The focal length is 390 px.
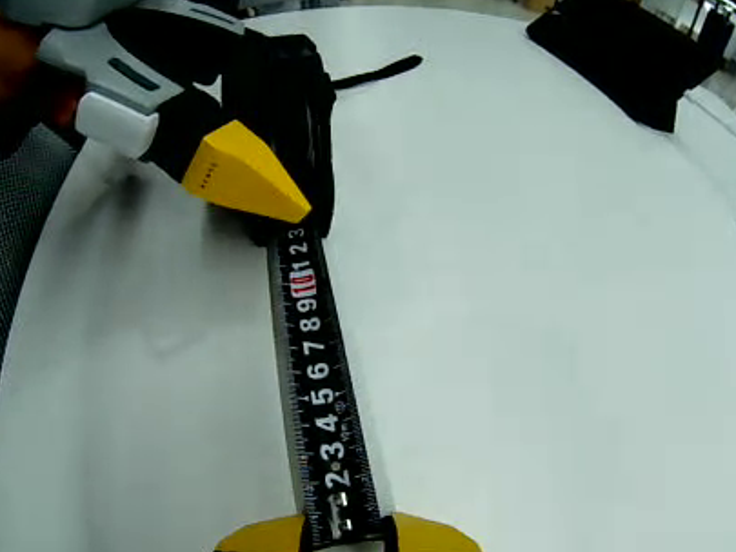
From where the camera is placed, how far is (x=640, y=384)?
0.471 ft

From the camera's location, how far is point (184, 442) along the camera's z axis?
126 mm

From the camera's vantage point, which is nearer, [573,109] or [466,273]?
[466,273]

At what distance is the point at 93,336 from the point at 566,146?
0.309 m

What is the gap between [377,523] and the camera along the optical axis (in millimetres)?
97

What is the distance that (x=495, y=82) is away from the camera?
0.281 m

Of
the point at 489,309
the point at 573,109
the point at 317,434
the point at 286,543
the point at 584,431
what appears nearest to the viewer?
the point at 286,543

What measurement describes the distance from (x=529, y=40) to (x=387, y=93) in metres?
0.273

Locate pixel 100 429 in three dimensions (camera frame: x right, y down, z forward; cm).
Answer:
(-11.4, 6.2, 12.5)

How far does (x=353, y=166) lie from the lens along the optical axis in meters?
0.213

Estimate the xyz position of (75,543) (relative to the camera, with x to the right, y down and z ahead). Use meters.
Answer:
(-0.121, 0.106, 0.095)

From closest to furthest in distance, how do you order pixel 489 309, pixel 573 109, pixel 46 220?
pixel 489 309 < pixel 46 220 < pixel 573 109

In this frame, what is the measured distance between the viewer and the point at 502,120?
245 millimetres

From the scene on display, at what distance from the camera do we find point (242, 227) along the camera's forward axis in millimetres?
188

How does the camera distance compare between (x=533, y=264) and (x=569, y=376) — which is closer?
(x=569, y=376)

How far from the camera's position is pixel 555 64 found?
333 millimetres

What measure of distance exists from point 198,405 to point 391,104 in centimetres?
22.1

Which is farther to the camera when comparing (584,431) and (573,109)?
(573,109)

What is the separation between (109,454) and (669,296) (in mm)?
292

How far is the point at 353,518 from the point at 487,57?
14.93 inches

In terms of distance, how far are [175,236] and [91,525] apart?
5.78 inches

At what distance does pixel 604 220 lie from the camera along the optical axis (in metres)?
0.198

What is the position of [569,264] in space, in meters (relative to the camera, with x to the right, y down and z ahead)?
(0.103, -0.009, 0.179)
